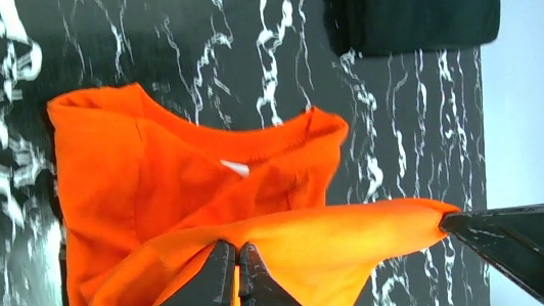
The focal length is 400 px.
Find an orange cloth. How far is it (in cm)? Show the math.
Position in the image: (156, 185)
Endpoints: (59, 197), (443, 213)
Size in the image = sqrt((443 - 59)**2 + (213 - 197)**2) = 384 px
Actual size ~ 25.9 cm
Distance = focal length * actual size / size in the image = 400 * 25.9 / 384 = 27.0 cm
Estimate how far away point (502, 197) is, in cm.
62.1
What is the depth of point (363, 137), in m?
0.42
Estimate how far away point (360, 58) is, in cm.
40.8
